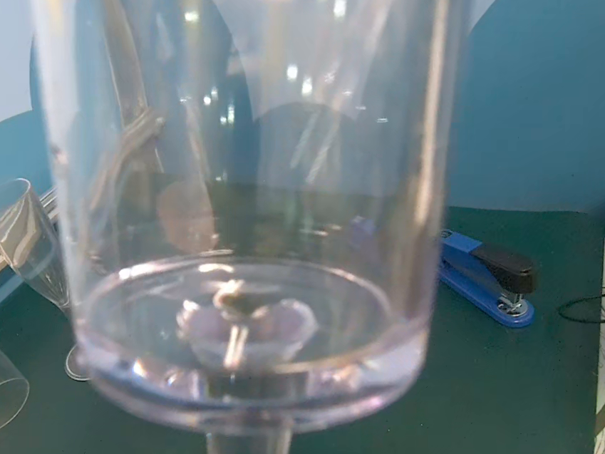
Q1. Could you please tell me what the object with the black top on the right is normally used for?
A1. Fastening sheets of paper together

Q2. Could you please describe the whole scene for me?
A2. A clear, stemmed drinking vessel is held or standing very close to the camera, and it looks blurry. Behind it is a dark green surface with a stapler on the right and more clear drinkware on the left. The background is mostly blue, with some paler shapes.

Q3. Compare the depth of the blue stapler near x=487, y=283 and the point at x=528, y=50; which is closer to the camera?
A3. The blue stapler near x=487, y=283.

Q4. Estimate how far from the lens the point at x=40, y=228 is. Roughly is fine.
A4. 16 inches.

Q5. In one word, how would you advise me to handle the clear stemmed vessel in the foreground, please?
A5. Gently

